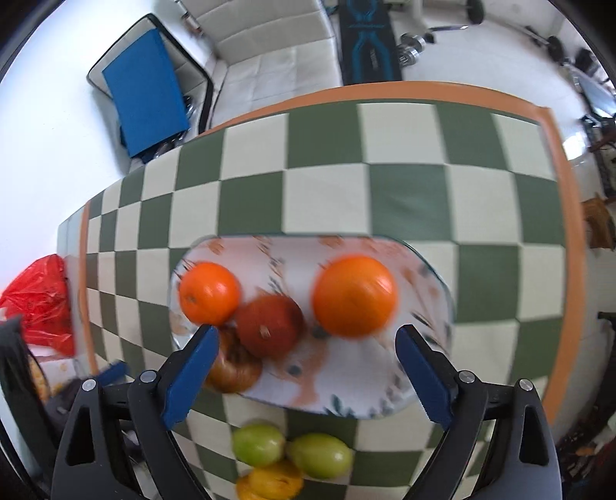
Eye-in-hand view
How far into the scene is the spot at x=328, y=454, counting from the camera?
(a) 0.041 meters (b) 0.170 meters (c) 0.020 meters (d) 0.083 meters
b
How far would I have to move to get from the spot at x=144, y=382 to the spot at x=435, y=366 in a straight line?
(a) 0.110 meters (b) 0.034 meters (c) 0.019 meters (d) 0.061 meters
a
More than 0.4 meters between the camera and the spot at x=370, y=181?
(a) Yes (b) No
b
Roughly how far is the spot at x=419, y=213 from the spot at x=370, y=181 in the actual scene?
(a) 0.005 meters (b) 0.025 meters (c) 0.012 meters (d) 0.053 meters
d
